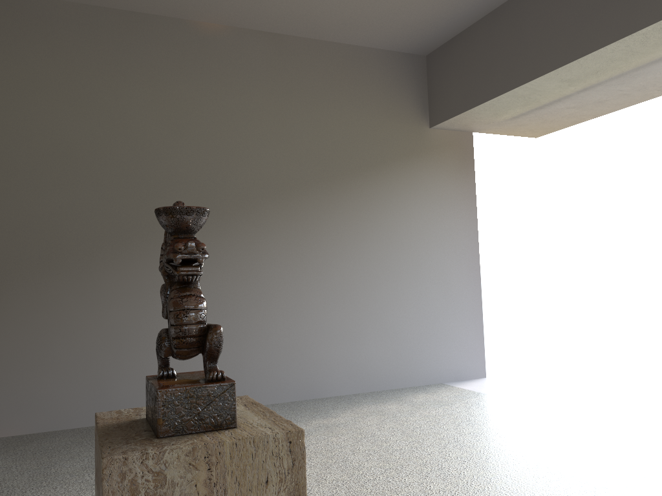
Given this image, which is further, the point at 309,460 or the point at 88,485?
the point at 309,460

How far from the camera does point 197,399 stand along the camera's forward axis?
2.90 ft

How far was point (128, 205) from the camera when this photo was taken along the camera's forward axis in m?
4.15

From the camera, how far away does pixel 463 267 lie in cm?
530

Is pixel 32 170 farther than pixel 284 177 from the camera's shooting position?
No

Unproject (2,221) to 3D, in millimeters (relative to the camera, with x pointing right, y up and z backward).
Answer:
(-2191, 136, -3820)

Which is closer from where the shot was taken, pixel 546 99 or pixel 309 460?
pixel 309 460

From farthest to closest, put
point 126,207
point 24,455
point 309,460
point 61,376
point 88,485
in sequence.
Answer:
point 126,207
point 61,376
point 24,455
point 309,460
point 88,485

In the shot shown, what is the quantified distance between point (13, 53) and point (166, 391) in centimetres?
392

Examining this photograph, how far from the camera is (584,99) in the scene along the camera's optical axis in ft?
15.0

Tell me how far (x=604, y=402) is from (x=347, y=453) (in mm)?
2139

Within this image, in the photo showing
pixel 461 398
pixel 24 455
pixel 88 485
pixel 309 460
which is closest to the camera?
pixel 88 485

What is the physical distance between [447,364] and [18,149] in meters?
3.82

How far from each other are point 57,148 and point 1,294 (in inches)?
41.4

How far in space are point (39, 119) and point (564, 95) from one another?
3871 mm

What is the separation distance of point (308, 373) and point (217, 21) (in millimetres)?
2876

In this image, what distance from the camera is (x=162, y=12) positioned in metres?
4.31

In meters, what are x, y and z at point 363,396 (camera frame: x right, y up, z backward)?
(0.26, -1.25, -4.65)

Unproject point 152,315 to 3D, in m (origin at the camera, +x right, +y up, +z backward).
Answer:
(-1.29, -0.53, -4.16)

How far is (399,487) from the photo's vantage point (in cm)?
256

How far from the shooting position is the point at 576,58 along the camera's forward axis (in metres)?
3.72

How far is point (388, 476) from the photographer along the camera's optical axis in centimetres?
271

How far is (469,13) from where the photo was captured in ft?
14.8
